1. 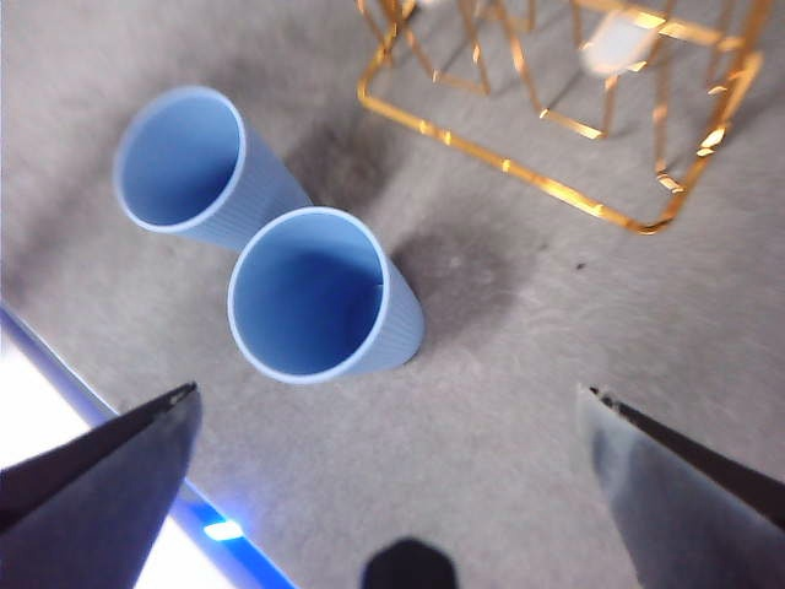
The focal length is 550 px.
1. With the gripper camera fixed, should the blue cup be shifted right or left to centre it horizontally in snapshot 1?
right
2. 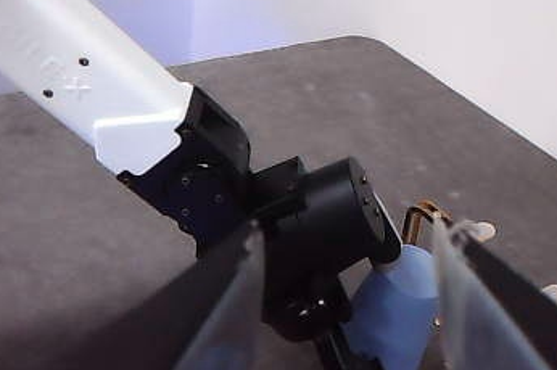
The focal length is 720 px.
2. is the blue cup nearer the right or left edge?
right
